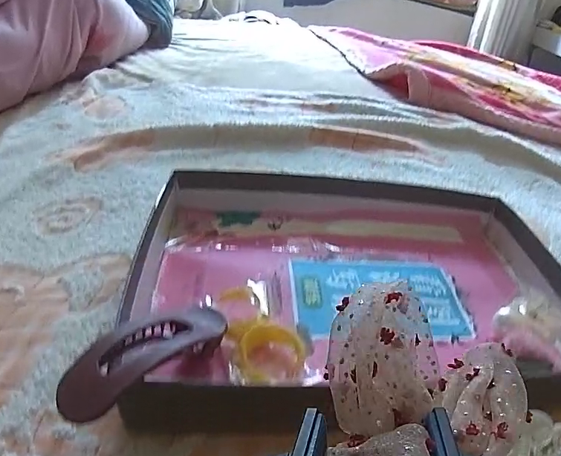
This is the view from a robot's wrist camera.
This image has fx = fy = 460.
From the camera's point of view, is the purple hair clip located at column 136, row 362 more than 400 mm away?
Answer:
nope
From the camera's point of view, is point column 169, row 373 more than 300 mm away?
Answer:
nope
From the camera's point of view, is the shallow dark box located at column 151, row 235 more than 700 mm away?
Answer:
nope
From the camera's point of view, is point column 294, row 109 more than 1200 mm away?
Answer:
nope
